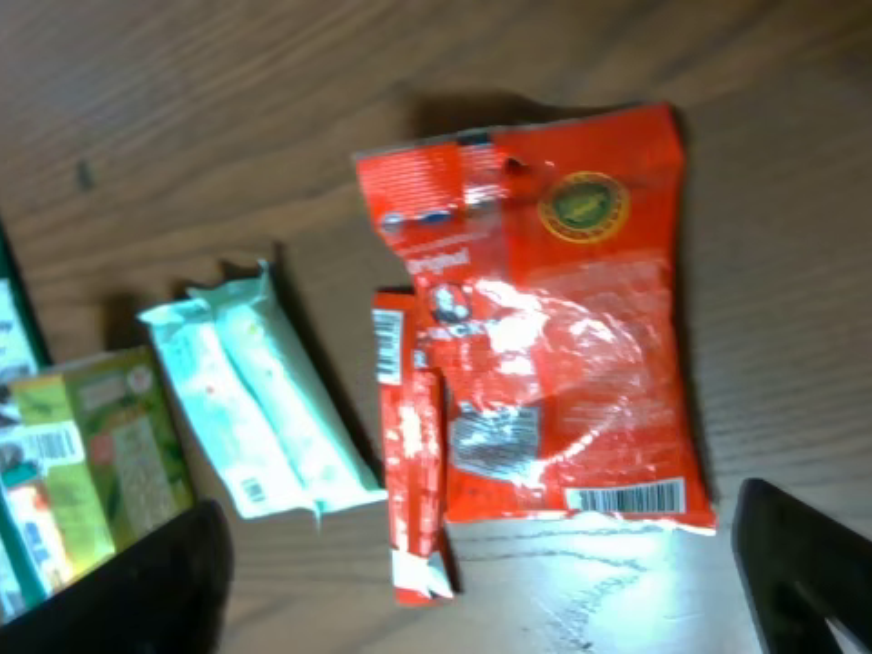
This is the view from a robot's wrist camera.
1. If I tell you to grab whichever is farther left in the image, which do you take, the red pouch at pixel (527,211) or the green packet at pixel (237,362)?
the green packet
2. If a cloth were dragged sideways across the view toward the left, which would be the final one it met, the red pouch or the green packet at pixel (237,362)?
the green packet
